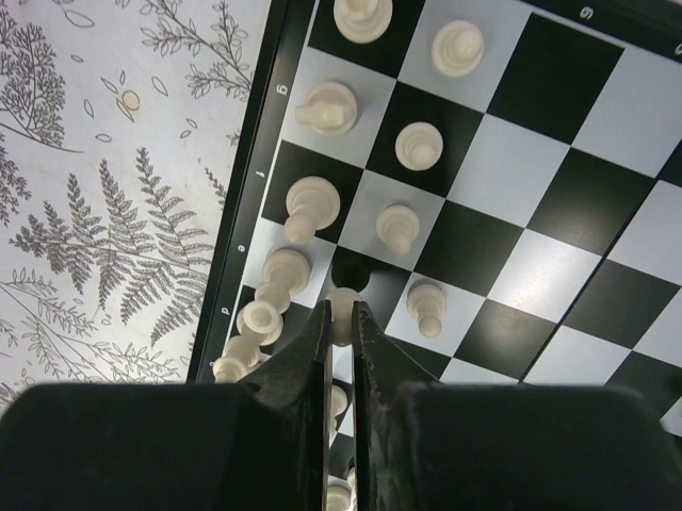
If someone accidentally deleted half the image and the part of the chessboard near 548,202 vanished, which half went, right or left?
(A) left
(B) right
(B) right
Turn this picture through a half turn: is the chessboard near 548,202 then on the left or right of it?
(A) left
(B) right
(A) left
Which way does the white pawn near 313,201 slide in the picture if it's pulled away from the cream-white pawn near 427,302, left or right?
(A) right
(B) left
(B) left
